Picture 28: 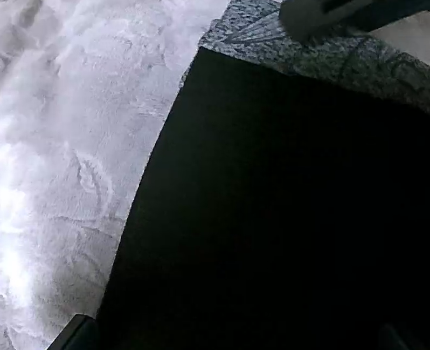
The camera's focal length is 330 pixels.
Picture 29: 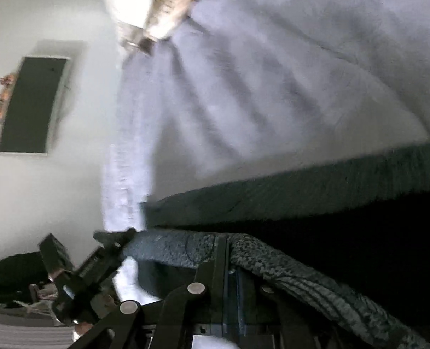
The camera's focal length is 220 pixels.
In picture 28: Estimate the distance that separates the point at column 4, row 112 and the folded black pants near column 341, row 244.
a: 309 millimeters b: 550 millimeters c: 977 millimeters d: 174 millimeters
d: 174 millimeters
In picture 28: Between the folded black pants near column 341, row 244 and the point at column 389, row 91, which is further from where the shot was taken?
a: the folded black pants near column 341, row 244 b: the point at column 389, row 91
b: the point at column 389, row 91
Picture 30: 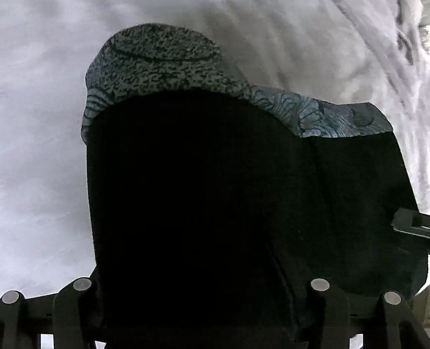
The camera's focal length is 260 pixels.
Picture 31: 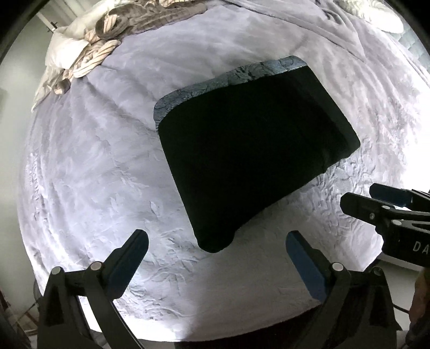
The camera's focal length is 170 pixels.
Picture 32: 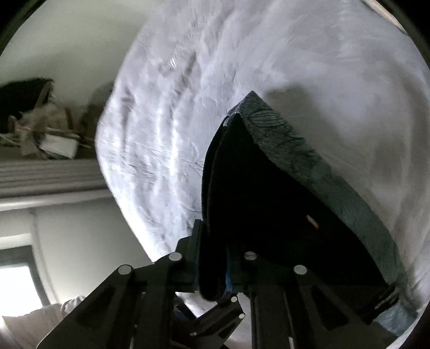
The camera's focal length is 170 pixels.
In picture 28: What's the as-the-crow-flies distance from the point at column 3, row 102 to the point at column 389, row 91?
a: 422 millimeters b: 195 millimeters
b: 195 millimeters
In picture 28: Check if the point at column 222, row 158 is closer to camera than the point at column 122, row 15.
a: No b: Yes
b: Yes
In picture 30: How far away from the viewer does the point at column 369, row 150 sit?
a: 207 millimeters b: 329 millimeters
a: 207 millimeters
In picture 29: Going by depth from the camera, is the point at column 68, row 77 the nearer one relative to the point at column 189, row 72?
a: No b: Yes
a: No
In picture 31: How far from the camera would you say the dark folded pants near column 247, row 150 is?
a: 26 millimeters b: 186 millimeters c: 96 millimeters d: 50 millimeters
b: 186 millimeters
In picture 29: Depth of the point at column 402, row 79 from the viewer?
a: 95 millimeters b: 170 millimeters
a: 95 millimeters
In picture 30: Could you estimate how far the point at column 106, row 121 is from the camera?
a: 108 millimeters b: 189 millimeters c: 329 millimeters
a: 108 millimeters
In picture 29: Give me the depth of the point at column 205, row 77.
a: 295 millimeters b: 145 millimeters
a: 295 millimeters
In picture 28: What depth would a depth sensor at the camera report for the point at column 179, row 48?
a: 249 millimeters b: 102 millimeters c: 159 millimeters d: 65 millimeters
c: 159 millimeters
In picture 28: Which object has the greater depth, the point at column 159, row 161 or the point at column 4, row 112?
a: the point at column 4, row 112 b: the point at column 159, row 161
a: the point at column 4, row 112
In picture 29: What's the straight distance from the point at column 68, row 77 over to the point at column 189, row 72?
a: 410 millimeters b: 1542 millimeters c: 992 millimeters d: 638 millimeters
b: 1542 millimeters
